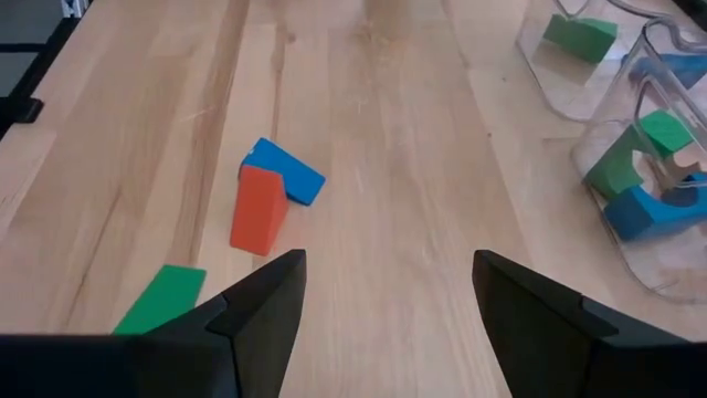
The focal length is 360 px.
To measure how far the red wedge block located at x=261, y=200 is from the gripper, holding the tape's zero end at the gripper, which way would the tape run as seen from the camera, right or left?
left

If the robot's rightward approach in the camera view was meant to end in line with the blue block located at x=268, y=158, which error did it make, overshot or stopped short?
overshot

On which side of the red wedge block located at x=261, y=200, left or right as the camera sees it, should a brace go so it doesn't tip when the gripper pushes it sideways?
left

